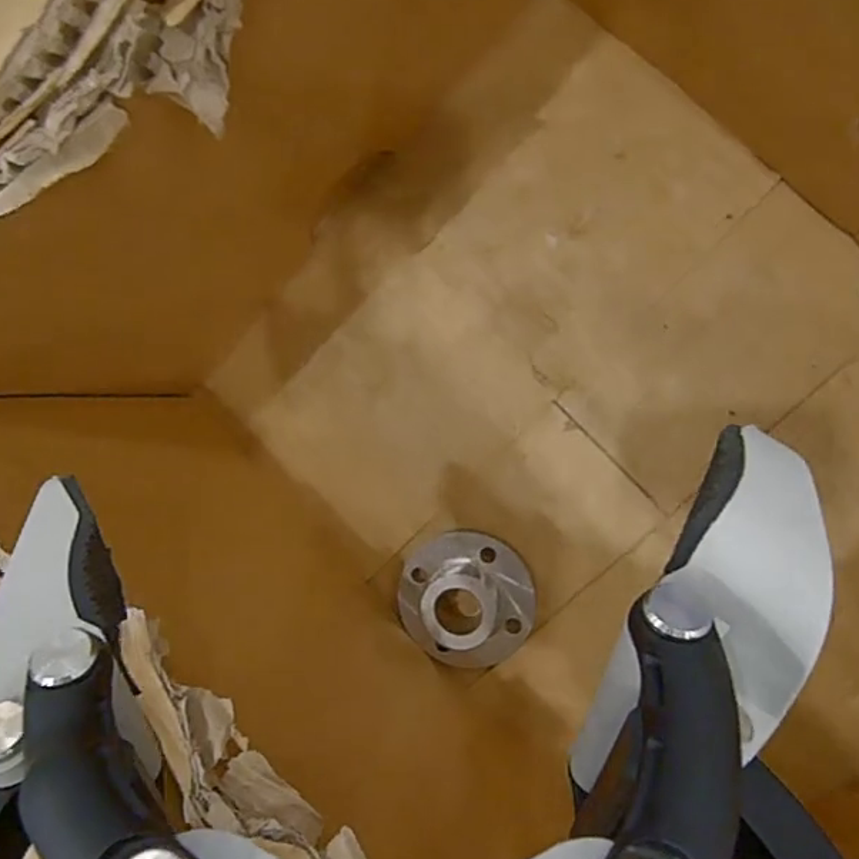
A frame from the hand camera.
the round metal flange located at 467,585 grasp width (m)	0.057
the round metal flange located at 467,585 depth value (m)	0.276
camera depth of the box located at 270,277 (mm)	287
